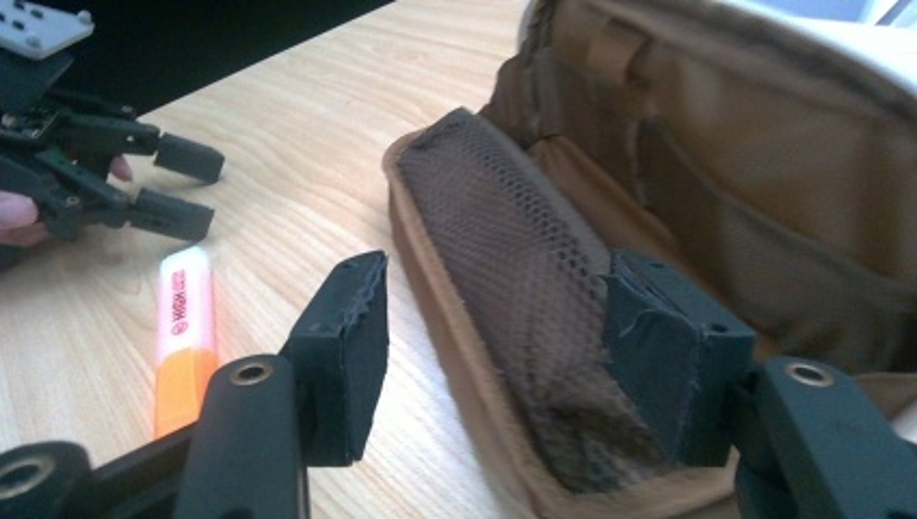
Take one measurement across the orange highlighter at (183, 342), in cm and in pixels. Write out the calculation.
Actual size ≈ 2.5 cm
Opposite edges: (159, 342), (213, 343)
Size in the image = √((213 - 159)² + (343 - 342)²) = 54 px
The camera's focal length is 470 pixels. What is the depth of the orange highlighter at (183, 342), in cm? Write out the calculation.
Depth = focal length · actual size / size in the image = 470 · 2.5 / 54 = 21.8 cm
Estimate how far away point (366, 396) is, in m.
0.08
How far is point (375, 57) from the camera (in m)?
0.47
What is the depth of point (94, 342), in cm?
24.3
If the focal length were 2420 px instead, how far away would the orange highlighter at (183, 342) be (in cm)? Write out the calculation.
Depth = focal length · actual size / size in the image = 2420 · 2.5 / 54 = 112.0 cm
